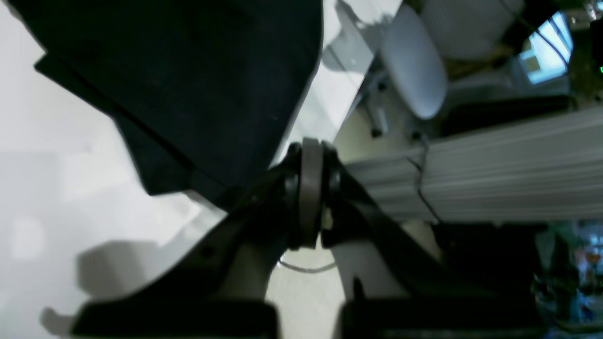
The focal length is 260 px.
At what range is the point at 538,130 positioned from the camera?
20.6 cm

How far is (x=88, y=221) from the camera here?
171 millimetres

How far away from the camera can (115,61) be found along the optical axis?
0.627 ft

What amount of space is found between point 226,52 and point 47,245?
0.661 feet

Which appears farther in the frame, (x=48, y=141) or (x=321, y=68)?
(x=321, y=68)

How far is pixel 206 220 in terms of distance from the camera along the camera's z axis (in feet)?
0.712

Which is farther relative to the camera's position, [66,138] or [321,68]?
[321,68]

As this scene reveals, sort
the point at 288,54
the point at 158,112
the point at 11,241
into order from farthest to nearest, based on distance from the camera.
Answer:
the point at 288,54 > the point at 158,112 > the point at 11,241

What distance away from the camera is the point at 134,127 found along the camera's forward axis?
7.55 inches

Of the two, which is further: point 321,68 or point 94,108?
point 321,68

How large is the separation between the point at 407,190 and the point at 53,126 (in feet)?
0.957

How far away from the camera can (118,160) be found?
0.183 metres

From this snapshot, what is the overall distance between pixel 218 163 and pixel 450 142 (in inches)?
8.88

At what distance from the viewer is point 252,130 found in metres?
0.250

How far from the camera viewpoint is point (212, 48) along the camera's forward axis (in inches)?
9.35

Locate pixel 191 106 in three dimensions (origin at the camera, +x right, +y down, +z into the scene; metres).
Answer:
(-0.098, -0.057, 0.220)

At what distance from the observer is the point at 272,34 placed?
275mm

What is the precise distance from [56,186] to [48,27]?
0.109 meters

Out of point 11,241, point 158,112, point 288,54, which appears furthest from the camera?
point 288,54

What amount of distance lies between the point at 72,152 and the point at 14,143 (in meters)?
0.028

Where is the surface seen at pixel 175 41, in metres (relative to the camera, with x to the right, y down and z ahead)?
(-0.113, -0.113, 0.218)

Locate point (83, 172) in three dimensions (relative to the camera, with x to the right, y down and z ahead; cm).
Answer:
(-15.0, 0.0, 17.1)

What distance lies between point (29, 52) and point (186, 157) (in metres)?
0.114
